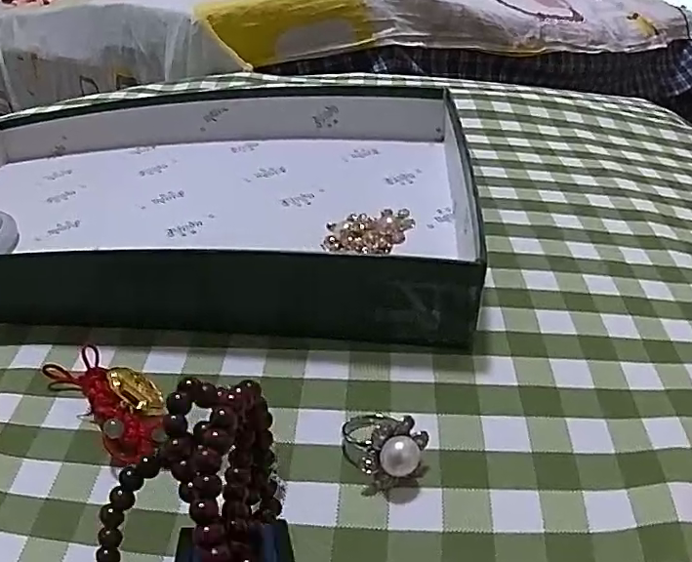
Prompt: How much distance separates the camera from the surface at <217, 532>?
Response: roughly 0.098 meters

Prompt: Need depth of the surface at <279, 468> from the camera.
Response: roughly 0.164 meters

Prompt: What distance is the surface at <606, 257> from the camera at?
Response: roughly 0.268 meters

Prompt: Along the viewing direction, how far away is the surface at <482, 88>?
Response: roughly 0.583 meters

